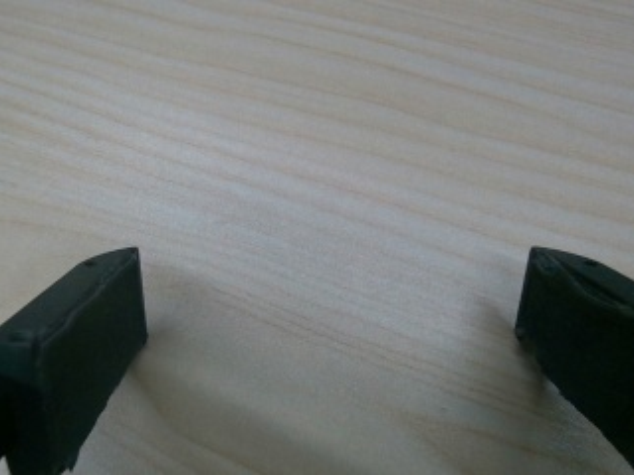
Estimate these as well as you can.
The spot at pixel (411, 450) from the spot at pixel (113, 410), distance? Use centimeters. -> 6.4 cm
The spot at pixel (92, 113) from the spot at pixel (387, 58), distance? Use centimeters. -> 9.8 cm
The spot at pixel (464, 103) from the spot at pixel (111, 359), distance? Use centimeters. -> 12.2 cm
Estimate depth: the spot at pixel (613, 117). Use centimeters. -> 13.7 cm
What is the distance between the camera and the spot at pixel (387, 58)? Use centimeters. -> 14.7 cm
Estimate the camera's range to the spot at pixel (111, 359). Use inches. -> 2.9 in
